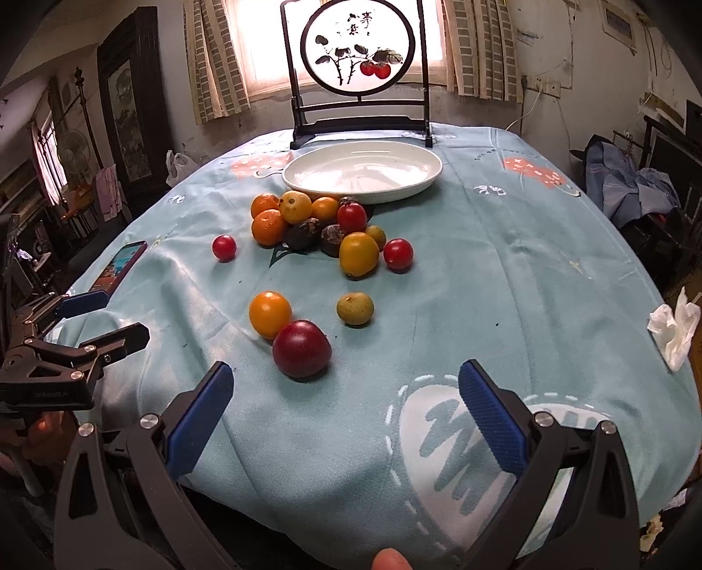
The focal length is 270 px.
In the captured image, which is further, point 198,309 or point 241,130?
point 241,130

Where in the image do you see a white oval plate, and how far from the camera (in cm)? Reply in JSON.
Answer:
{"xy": [362, 171], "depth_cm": 43.8}

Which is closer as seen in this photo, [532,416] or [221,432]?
[532,416]

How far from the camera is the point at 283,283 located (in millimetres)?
255

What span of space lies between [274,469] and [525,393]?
0.536 ft

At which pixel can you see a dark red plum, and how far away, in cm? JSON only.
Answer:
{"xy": [302, 349], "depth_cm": 16.4}

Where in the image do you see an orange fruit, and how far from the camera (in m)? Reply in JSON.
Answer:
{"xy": [270, 314], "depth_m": 0.195}

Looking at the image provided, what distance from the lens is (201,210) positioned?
0.42 m

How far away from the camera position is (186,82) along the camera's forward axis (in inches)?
41.62

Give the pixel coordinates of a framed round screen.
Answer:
(358, 48)

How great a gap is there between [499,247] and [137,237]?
582mm

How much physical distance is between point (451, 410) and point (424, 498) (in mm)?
56

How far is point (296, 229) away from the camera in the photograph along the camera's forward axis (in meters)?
0.28

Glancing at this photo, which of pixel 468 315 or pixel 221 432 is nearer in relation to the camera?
pixel 221 432

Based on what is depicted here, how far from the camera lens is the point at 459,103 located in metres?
0.96

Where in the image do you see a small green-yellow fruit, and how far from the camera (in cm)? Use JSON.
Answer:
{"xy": [354, 308], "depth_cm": 20.0}

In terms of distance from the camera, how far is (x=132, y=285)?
0.29 meters

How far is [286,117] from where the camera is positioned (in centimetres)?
119.4

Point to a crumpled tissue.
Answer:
(674, 325)

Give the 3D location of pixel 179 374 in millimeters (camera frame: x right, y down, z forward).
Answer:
(-131, 69, 173)

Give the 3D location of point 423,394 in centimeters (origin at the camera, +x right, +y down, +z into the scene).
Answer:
(4.6, 6.6, 15.0)

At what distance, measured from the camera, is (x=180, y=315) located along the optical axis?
0.729ft

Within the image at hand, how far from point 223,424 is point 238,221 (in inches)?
12.21
